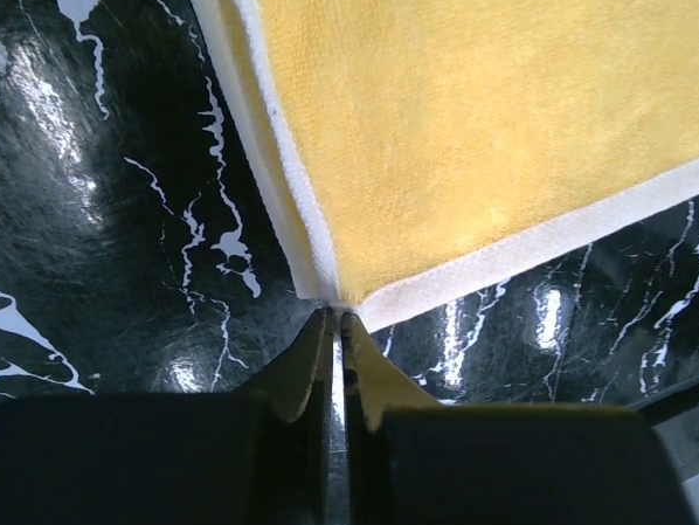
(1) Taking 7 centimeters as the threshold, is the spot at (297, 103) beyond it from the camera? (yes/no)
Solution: yes
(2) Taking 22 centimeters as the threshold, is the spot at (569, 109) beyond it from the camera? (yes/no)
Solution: no
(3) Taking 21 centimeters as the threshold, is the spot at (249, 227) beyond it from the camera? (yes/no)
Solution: no
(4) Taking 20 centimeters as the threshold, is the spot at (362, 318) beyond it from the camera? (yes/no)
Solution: no
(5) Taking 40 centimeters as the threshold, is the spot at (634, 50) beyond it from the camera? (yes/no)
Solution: no
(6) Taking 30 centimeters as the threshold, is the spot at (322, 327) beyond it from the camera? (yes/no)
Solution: no
